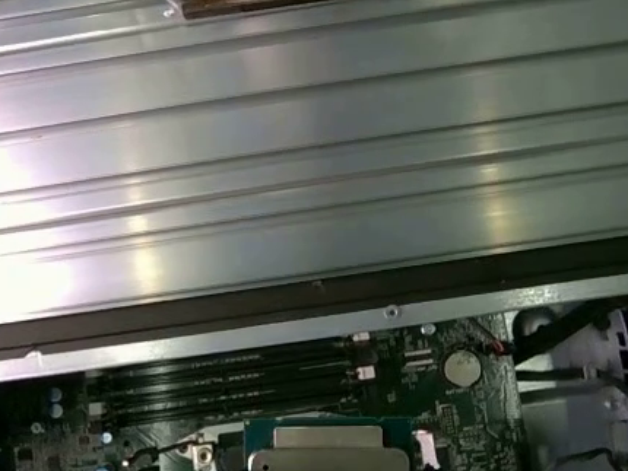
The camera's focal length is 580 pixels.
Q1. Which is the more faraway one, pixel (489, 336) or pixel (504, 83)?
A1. pixel (504, 83)

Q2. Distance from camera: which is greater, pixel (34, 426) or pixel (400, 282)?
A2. pixel (34, 426)

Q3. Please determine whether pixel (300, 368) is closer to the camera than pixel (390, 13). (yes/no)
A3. yes

